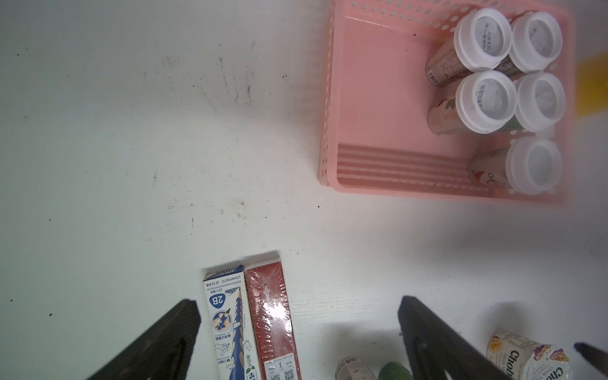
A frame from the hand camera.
| in-plane offset from the tool axis to the Chobani cup at pixel 526,359 | Right 32 centimeters / down 25 centimeters. |
| sideways alignment to the pink basket at pixel 383,155 | Right 12 centimeters. |
| the pink basket at pixel 383,155 forward distance from tips along the tool axis | 24 centimeters. |
